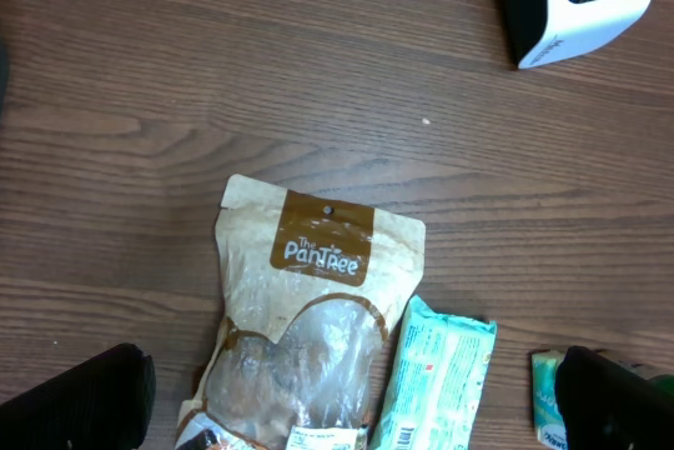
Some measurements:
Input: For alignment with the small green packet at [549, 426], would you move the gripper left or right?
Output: Right.
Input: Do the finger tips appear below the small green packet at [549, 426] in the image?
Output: No.
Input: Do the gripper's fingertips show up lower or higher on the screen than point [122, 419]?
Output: Higher.
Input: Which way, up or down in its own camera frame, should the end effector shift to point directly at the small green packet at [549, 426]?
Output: Down.
